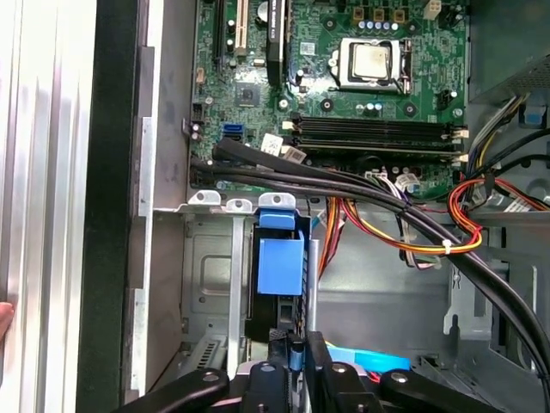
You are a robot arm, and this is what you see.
Is the spot at pixel x=436, y=329 nearer the camera than the disk at x=280, y=266, or is it the reverse?
The disk at x=280, y=266
Is the spot at pixel x=89, y=210 nearer the camera than the spot at pixel x=528, y=237, or is it the reverse?
The spot at pixel x=89, y=210
Is the spot at pixel x=182, y=81 nearer the camera than the spot at pixel x=278, y=286, or is it the reverse?
The spot at pixel x=278, y=286
I want to know how far the spot at pixel x=247, y=33 is from the camera. I need it in m. No need to be exact.
0.30 meters
How much distance separates the camera from the spot at pixel x=24, y=373 (m)? No need to be exact.
0.32 meters
